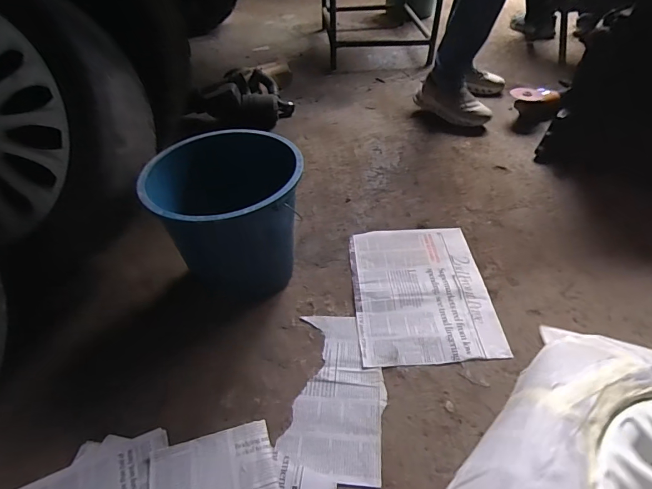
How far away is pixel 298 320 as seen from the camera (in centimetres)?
80.1

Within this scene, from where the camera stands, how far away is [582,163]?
1137 mm

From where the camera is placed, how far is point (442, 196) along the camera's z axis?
3.601 feet

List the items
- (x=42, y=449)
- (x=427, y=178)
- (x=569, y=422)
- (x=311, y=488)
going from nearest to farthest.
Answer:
1. (x=569, y=422)
2. (x=311, y=488)
3. (x=42, y=449)
4. (x=427, y=178)

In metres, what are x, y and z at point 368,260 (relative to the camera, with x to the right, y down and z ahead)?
(0.098, 0.038, 0.914)

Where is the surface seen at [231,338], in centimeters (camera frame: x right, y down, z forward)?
(-18.3, 18.3, 76.5)

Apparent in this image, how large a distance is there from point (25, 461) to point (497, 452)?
0.792m

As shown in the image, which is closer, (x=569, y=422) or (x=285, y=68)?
(x=569, y=422)

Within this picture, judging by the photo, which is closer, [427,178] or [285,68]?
[427,178]

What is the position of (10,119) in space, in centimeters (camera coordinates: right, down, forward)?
(-55.3, -22.0, 69.2)

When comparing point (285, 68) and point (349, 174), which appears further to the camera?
point (285, 68)

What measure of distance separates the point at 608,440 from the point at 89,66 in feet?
2.811

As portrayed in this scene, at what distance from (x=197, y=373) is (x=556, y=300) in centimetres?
73.4

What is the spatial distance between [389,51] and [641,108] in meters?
1.304

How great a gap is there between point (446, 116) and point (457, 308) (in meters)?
0.869

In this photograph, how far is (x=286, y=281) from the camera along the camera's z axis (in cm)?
86.6

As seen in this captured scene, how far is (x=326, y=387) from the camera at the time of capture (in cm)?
68.7

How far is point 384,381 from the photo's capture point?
69.6 centimetres

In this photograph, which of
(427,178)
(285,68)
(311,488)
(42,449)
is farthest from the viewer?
(285,68)

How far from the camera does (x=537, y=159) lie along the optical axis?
122.1 centimetres

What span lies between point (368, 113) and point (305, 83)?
0.448 m

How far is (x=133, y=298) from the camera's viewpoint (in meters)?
0.920

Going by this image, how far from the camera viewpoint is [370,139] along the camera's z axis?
1.359 m
